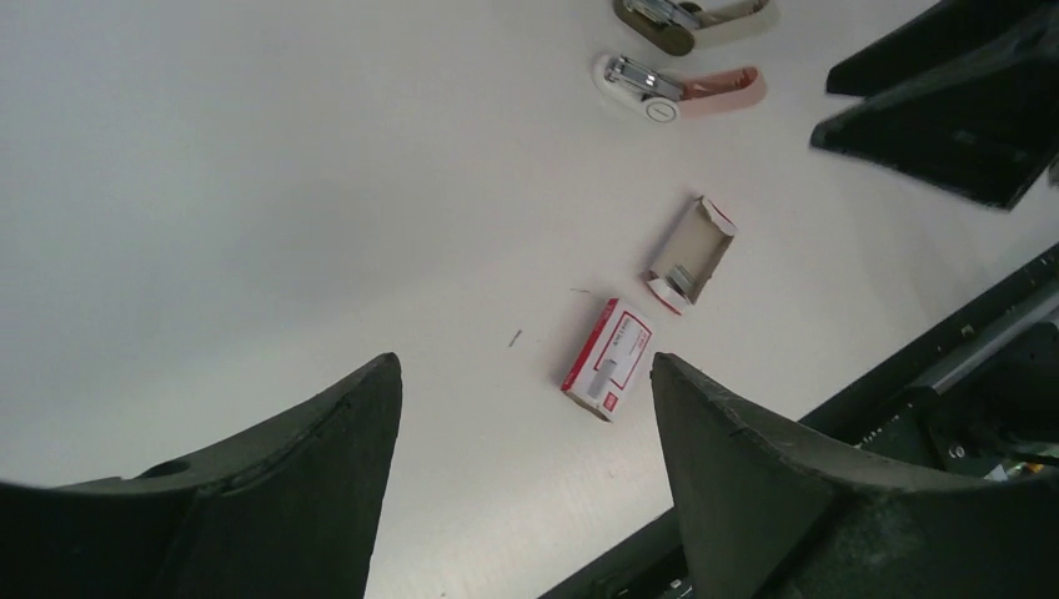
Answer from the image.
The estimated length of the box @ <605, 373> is 0.069 m.
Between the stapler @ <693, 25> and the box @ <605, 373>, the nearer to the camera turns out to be the box.
